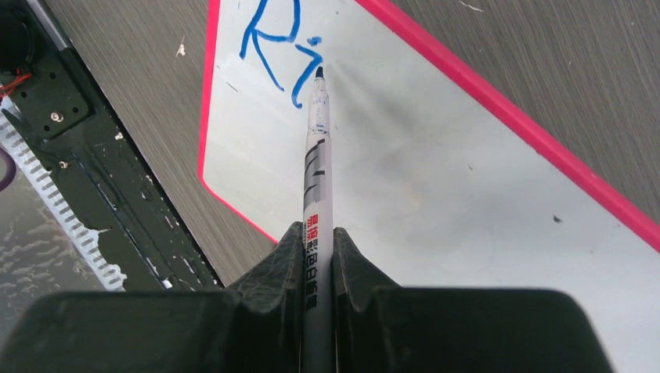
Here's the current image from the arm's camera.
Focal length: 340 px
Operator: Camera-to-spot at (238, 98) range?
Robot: It's roughly 20.9 cm from the lens.
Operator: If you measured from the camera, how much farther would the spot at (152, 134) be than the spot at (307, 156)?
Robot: Something like 24.1 cm.
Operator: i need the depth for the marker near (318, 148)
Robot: 12.4 cm from the camera.
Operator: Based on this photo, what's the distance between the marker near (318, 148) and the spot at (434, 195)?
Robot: About 8.3 cm apart.
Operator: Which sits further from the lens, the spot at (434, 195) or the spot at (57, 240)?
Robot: The spot at (57, 240).
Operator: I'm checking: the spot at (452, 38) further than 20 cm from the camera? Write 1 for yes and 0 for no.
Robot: 1
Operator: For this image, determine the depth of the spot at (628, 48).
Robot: Maybe 33.0 cm.
